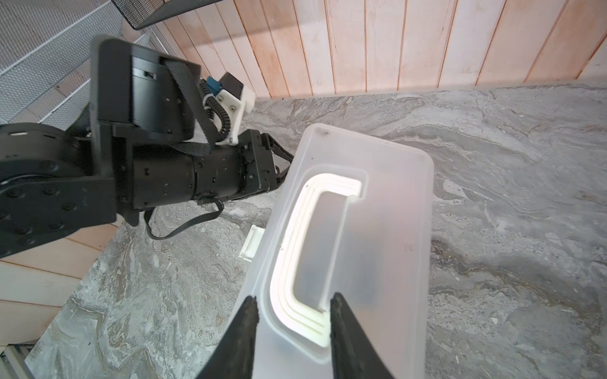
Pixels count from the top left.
Which is at less depth: the white loop handle @ <285, 249> or the point at <100, 27>? Reply in plain English. -> Should be the white loop handle @ <285, 249>.
camera to the point at <209, 23> distance pls
Reply in plain English. -> Roughly 540 mm from the viewpoint.
i need the depth for the point at <127, 239>
Reply in plain English. -> Roughly 499 mm from the viewpoint.
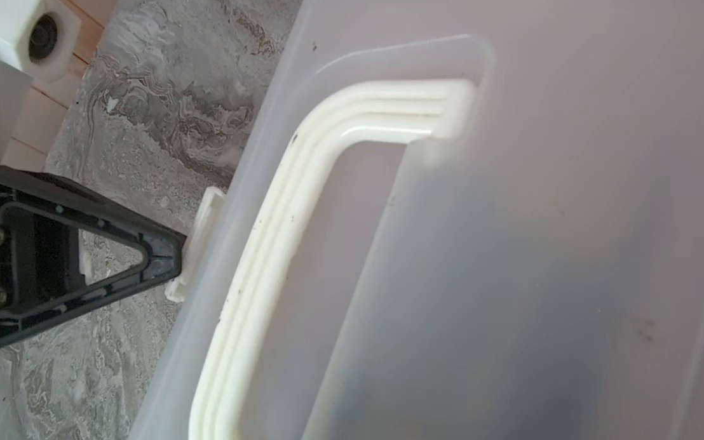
Which is at less depth: the point at <30, 256> or the point at <523, 60>? Reply in plain English. -> Should be the point at <523, 60>.
camera to the white handle @ <288, 214> distance pls
Reply in plain English. -> Roughly 125 mm from the viewpoint.
i need the depth for the point at <582, 47>
Reply in plain English. -> Roughly 112 mm from the viewpoint.
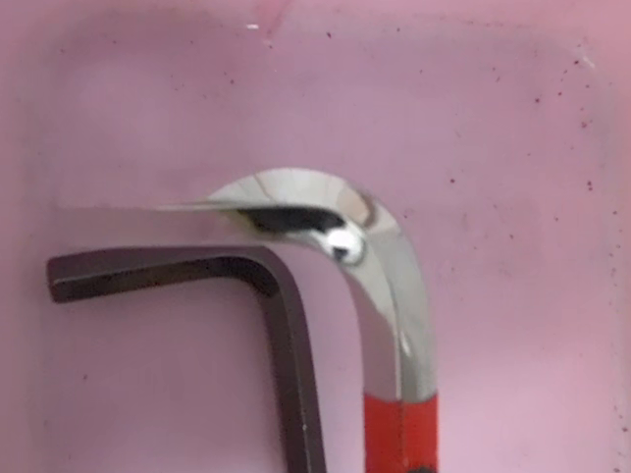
Which is at less depth: the point at <103, 62> or the red-sleeved hex key @ <401, 446>? Reply in plain English. -> Should be the red-sleeved hex key @ <401, 446>.
camera to the black hex key @ <293, 376> distance pls
Reply in plain English. -> Roughly 138 mm from the viewpoint.
i need the depth for the point at <117, 252>
Reply in plain English. -> Roughly 133 mm from the viewpoint.
